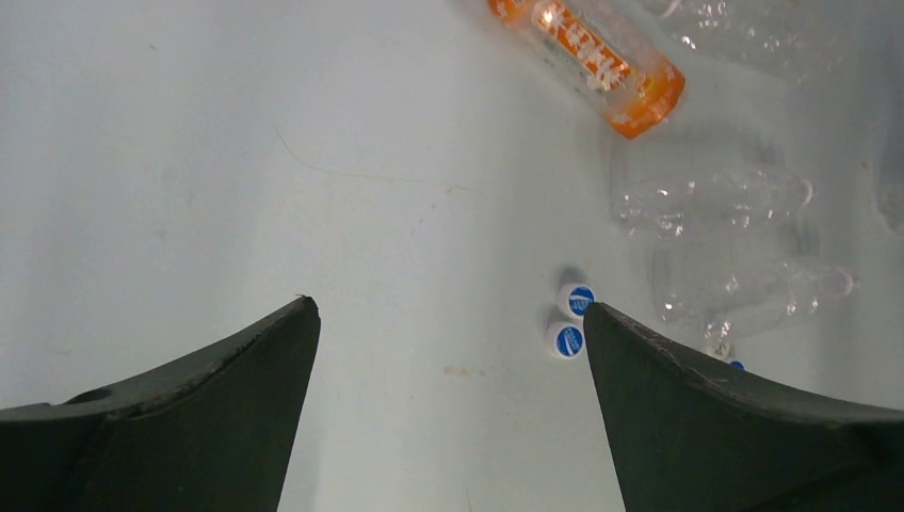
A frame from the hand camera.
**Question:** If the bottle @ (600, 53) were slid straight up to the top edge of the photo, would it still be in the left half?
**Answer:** no

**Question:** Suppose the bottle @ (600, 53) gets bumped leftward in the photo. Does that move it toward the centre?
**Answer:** yes

